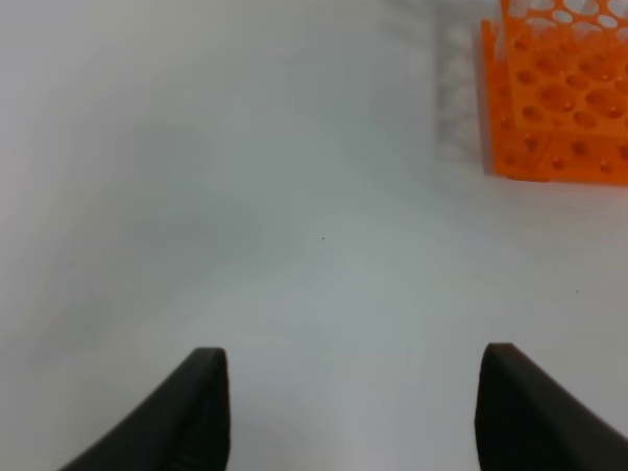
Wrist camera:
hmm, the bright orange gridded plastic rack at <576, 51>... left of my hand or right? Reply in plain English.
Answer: The bright orange gridded plastic rack at <576, 51> is positioned to the gripper's right.
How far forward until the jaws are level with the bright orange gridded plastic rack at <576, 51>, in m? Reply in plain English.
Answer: To be level with the bright orange gridded plastic rack at <576, 51>, the gripper must still advance 0.389 m.
